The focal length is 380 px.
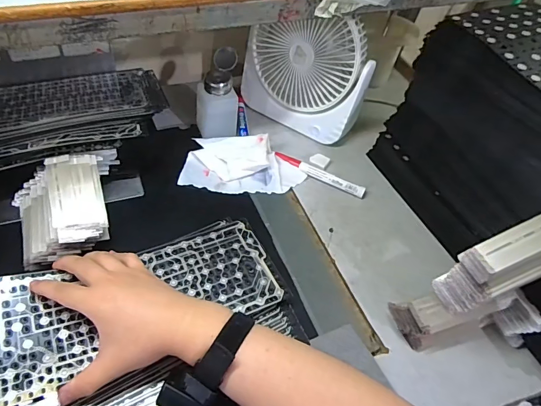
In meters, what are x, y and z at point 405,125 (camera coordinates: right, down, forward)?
(0.187, -0.109, 0.566)

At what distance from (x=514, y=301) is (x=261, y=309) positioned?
0.26 m

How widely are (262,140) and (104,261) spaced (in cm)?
28.5

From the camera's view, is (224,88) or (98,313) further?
(224,88)

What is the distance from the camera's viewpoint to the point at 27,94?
0.47 m

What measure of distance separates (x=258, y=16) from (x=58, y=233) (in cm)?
31.7

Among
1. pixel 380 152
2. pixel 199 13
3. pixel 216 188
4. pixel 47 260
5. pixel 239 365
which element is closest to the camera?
pixel 239 365

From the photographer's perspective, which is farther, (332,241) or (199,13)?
(332,241)

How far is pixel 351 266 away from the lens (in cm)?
48.3

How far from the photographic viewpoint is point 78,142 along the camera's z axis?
1.412 ft

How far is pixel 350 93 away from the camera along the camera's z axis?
1.817 feet

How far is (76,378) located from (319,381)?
209 millimetres

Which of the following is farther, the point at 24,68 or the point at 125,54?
the point at 125,54

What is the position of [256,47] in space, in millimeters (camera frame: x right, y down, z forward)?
(-24, -240, 594)

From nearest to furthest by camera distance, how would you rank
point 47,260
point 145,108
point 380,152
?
point 47,260 < point 145,108 < point 380,152

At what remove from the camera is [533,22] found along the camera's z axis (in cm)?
47.7

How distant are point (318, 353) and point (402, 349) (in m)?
0.14

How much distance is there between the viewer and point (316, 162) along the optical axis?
0.58 meters

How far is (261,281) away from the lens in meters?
0.42

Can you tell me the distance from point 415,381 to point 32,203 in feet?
1.58

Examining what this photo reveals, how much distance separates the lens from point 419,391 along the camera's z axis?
394 millimetres

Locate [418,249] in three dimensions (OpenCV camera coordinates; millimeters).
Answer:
(187, 60, 511)

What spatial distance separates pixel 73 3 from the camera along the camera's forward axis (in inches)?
12.32
